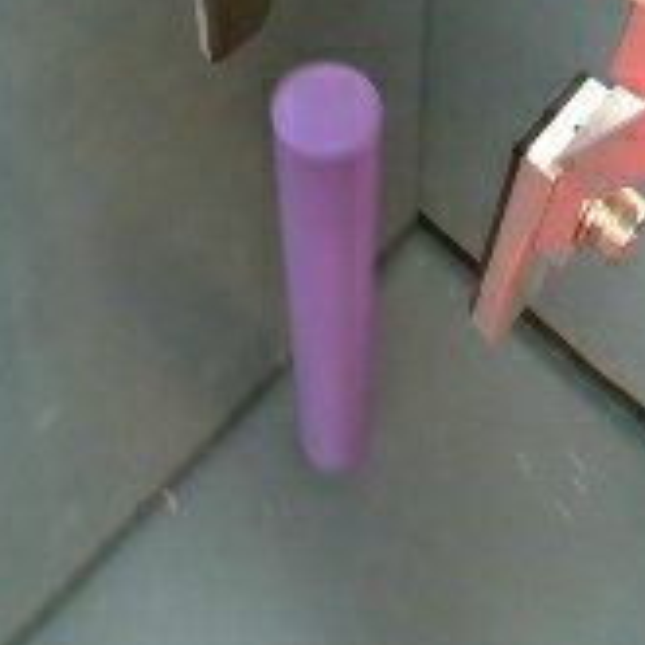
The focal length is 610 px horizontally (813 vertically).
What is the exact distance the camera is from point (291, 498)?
0.936 ft

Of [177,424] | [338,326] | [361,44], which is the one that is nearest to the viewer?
[338,326]

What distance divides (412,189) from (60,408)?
7.92 inches

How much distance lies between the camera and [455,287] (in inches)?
13.25

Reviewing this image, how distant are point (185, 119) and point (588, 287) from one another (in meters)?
0.202

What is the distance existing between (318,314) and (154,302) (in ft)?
0.310

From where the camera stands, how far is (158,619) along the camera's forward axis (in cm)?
26.2

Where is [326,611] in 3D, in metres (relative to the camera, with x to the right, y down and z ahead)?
(0.002, 0.091, 0.263)

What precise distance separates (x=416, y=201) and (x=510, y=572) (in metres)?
0.156

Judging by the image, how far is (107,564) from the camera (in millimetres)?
273

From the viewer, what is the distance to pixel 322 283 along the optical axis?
7.98 inches

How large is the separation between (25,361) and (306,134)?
0.148 m

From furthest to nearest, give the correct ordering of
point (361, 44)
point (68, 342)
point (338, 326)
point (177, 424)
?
point (361, 44) → point (177, 424) → point (68, 342) → point (338, 326)

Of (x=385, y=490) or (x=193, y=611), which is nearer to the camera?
(x=193, y=611)

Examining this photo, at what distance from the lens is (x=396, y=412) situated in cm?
30.3

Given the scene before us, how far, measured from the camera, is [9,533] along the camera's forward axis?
0.816 ft

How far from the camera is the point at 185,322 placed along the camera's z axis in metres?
0.281

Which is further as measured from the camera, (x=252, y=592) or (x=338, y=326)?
(x=252, y=592)

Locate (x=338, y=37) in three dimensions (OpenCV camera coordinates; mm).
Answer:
(8, -112, 315)

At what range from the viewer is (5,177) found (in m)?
0.241

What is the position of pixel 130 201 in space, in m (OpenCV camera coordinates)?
(-0.084, -0.040, 0.266)

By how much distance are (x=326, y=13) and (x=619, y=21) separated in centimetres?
14.3
